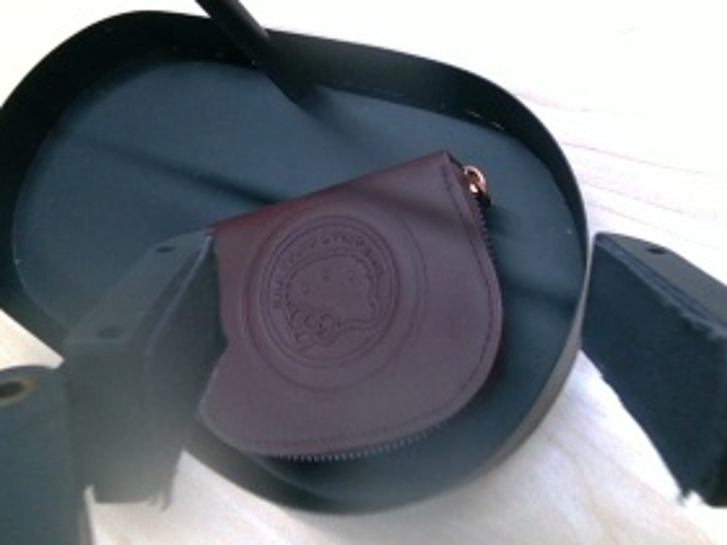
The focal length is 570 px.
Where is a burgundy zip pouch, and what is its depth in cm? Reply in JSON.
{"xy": [362, 299], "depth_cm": 17.1}
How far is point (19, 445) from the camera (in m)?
0.06
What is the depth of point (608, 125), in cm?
19.5
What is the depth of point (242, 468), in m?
0.19
